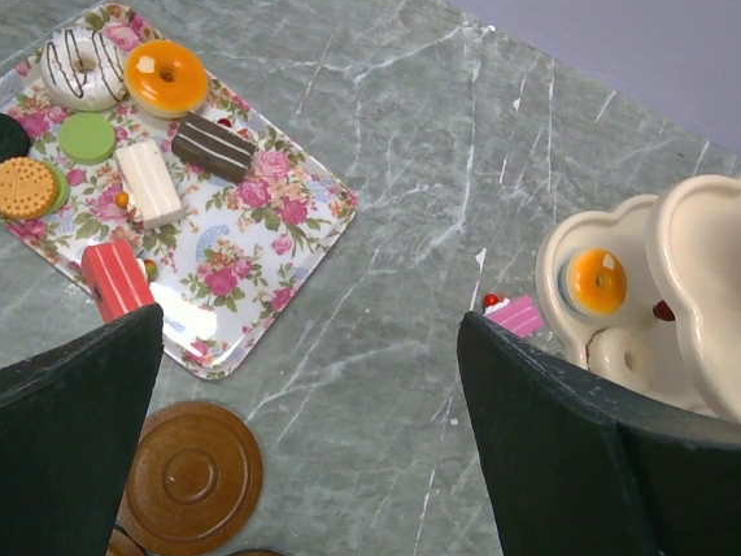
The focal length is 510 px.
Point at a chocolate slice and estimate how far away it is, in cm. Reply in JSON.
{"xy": [205, 144], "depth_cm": 42.9}
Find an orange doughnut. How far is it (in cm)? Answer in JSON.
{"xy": [165, 77], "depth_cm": 44.0}
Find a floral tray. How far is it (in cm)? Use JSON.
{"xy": [251, 239], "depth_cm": 44.6}
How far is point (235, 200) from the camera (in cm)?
45.0
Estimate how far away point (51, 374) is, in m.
0.093
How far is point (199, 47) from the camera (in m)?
0.483
